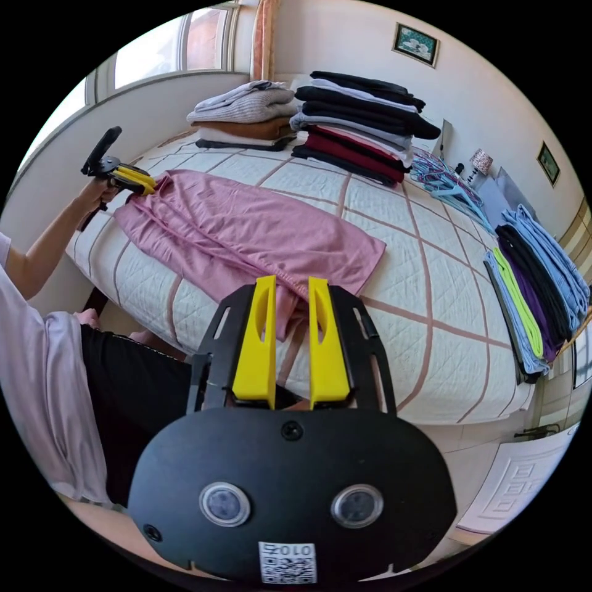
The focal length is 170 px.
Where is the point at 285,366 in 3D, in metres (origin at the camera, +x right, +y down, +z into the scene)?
(-0.013, 0.079, 0.211)

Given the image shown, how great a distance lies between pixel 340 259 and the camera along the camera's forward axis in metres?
0.23

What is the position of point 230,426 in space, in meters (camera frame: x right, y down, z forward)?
(-0.021, 0.039, 0.045)

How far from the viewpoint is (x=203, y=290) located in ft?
0.67

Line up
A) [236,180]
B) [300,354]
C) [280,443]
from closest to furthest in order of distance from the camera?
[280,443], [300,354], [236,180]

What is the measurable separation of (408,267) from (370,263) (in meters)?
0.09

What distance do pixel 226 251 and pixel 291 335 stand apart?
13.9cm

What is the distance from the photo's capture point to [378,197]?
0.36 meters

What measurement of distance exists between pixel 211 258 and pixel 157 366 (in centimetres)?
18.4

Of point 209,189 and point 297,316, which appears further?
point 209,189

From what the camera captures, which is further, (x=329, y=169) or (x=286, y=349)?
(x=329, y=169)

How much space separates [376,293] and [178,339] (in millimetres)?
321

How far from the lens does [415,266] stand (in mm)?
266

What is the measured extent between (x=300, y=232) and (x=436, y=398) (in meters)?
0.33

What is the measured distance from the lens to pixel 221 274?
208 millimetres

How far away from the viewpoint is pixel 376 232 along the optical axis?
292 mm

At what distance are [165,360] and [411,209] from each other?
2.099 feet

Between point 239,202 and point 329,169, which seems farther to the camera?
point 329,169

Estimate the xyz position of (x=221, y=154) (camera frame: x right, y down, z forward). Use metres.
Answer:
(-0.253, -0.509, 0.427)

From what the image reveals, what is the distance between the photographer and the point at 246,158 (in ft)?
1.35

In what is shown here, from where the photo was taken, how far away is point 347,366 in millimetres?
69

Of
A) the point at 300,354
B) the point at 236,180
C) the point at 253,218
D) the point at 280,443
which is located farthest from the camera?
the point at 236,180

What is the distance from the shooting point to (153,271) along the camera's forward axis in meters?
0.22
